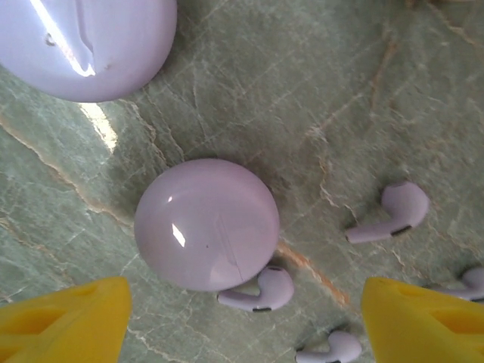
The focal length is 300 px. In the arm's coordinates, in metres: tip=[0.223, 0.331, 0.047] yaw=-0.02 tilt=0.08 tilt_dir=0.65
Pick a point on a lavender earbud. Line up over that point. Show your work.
Lavender earbud: at (276, 285)
Where the gripper would land: (244, 266)
Error right in the image ≈ 0.013 m
Error up in the image ≈ -0.018 m
Image right, in the arm's axes = (cos(yaw), sin(yaw)) = (cos(-0.02), sin(-0.02)) = (1.000, -0.020)
Image up, in the arm's axes = (-sin(yaw), cos(yaw)) = (0.020, 1.000)
Move = error right × image right + error up × image up = 0.013 × (1.000, -0.020) + (-0.018) × (0.020, 1.000) = (0.013, -0.018) m
New position = tip + move = (0.223, 0.331) + (0.013, -0.018) = (0.236, 0.313) m
Distance to move = √(0.013² + (-0.018)²) = 0.022 m
Lined up before the move (within 0.02 m)? 0.022 ≥ 0.02, so no
